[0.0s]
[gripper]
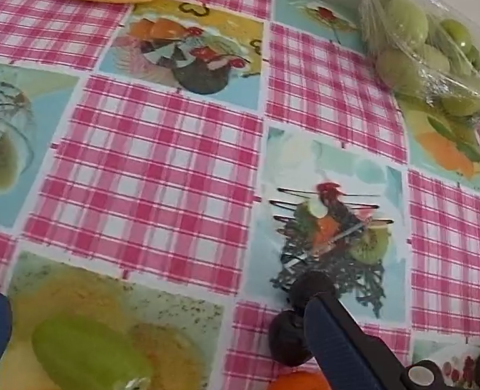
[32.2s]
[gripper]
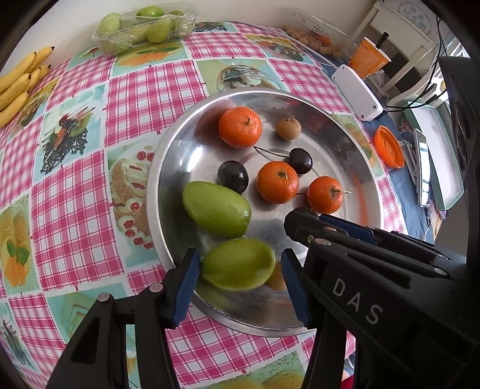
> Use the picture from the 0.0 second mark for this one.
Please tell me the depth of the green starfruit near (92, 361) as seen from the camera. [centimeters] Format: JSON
{"estimate_cm": 14}
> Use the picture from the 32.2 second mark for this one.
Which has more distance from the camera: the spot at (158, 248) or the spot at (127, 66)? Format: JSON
{"estimate": "spot at (127, 66)"}
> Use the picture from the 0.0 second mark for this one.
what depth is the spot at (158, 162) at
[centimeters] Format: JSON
{"estimate_cm": 23}
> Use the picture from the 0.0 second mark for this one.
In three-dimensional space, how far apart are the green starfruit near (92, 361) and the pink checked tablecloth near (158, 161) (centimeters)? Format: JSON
{"estimate_cm": 13}
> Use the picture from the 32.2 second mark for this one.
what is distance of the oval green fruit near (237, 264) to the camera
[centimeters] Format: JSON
{"estimate_cm": 10}
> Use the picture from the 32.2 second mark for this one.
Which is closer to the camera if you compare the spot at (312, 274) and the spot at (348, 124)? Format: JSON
{"estimate": "spot at (312, 274)"}
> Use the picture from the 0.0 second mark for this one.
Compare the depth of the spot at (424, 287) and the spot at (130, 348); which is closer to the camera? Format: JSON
{"estimate": "spot at (130, 348)"}
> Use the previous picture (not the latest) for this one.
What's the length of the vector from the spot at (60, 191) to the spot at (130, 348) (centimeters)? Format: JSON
{"estimate_cm": 10}
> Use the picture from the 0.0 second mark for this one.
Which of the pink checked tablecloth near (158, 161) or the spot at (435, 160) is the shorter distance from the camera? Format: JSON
{"estimate": "pink checked tablecloth near (158, 161)"}
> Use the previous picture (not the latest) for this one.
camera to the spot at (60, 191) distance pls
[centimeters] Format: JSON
{"estimate_cm": 20}
